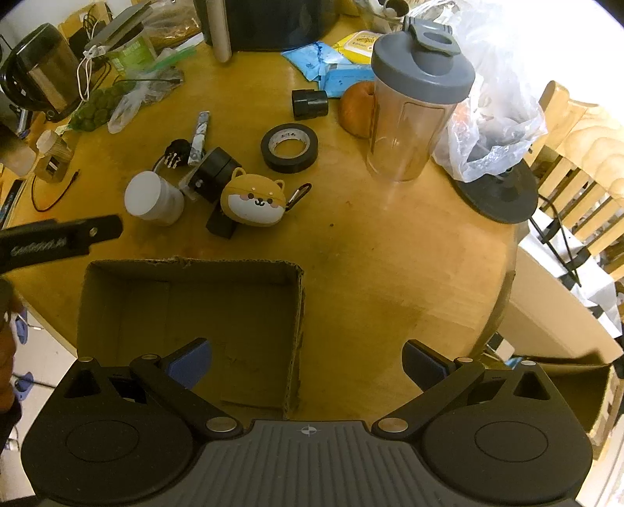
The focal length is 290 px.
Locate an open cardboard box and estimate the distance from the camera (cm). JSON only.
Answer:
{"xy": [187, 273], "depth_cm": 27.3}

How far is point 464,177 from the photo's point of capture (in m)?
0.284

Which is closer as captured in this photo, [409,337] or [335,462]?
[335,462]

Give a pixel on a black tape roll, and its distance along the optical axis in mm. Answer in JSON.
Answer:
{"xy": [289, 147], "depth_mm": 362}

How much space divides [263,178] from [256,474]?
28.9 centimetres

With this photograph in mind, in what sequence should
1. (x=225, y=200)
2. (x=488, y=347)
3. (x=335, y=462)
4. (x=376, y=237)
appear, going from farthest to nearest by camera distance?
(x=488, y=347), (x=376, y=237), (x=225, y=200), (x=335, y=462)

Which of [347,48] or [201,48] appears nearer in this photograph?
[347,48]

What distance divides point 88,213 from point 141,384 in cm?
43.2

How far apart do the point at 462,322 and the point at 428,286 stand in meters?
0.057

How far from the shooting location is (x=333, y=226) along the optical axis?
326mm

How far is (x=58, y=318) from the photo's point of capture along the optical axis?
0.312 meters

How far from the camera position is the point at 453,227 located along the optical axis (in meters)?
0.319

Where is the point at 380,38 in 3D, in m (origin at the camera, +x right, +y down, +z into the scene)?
(0.063, -0.203, 0.189)

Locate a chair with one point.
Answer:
[577, 187]

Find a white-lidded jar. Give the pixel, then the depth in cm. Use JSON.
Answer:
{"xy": [154, 199], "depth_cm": 27.8}

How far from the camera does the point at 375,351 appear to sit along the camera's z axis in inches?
11.22

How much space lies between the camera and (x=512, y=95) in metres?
0.268

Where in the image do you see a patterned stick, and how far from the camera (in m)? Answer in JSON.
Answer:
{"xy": [199, 133], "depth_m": 0.359}

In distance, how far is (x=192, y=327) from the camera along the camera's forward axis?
295mm

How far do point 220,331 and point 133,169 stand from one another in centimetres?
29.4

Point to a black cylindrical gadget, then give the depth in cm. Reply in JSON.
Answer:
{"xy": [213, 174], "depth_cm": 28.9}

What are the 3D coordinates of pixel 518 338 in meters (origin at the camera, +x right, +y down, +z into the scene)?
(0.414, 0.132, 0.454)

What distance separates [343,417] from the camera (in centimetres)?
26.8
